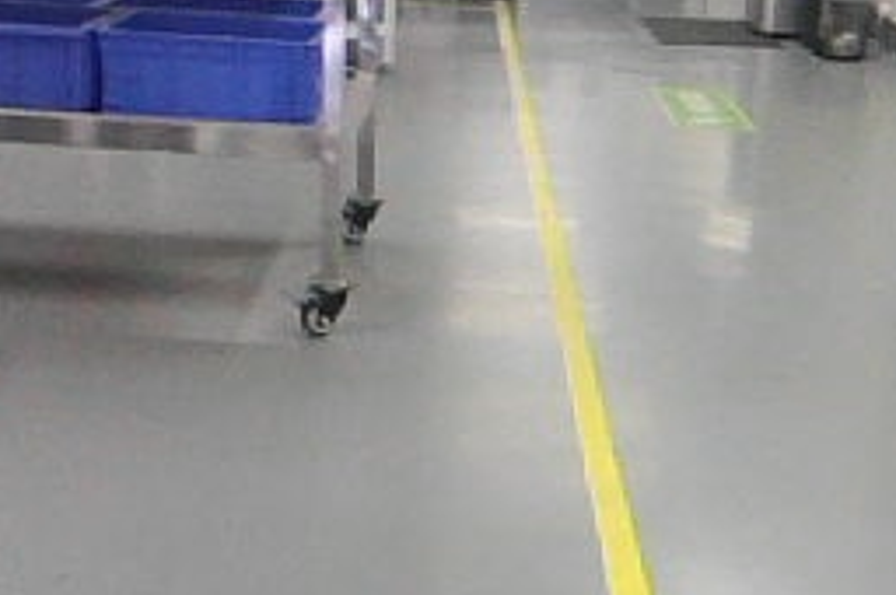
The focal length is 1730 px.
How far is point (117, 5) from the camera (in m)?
3.446
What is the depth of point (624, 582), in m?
2.356
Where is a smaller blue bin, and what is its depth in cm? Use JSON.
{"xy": [173, 61], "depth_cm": 313.4}
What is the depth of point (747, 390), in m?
3.101
